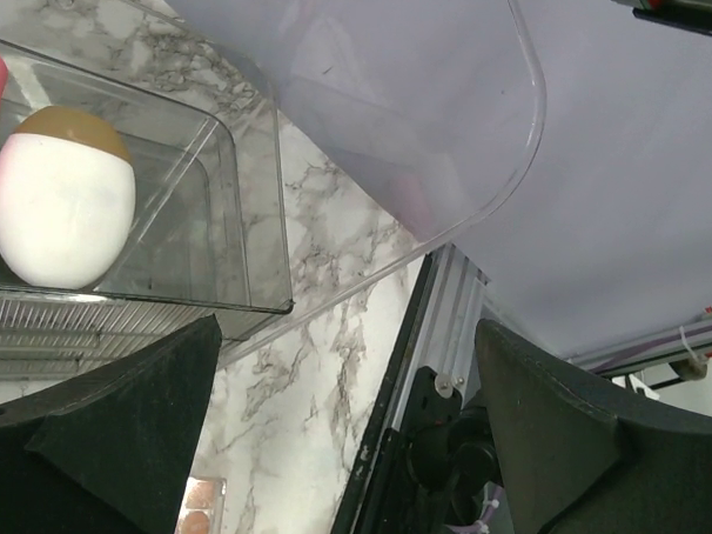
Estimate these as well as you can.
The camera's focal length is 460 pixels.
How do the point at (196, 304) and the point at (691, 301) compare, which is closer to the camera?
point at (196, 304)

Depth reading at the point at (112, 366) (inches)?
4.1

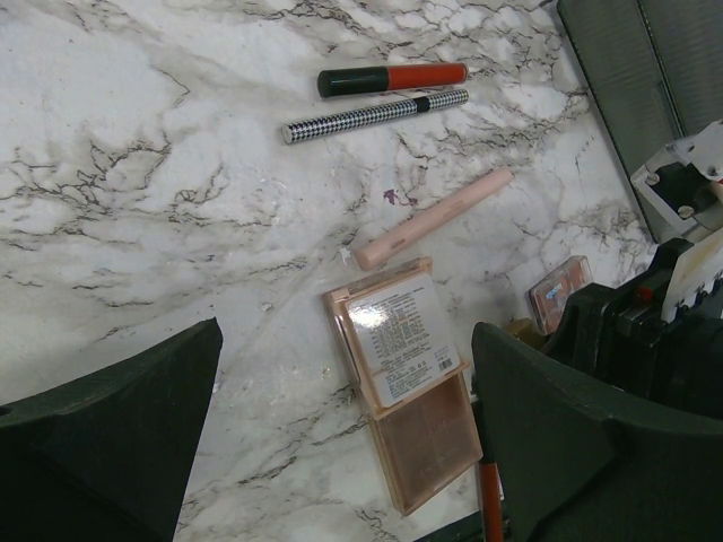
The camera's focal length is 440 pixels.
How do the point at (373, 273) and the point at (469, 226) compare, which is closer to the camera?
point at (373, 273)

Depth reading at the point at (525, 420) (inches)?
4.0

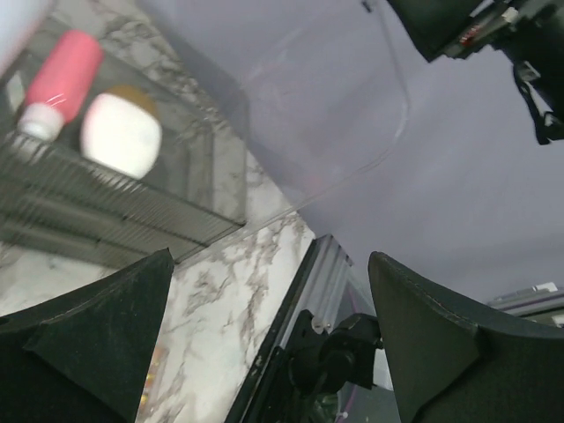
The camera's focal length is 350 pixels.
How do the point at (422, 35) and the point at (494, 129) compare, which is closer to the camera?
point at (422, 35)

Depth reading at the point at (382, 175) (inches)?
24.7

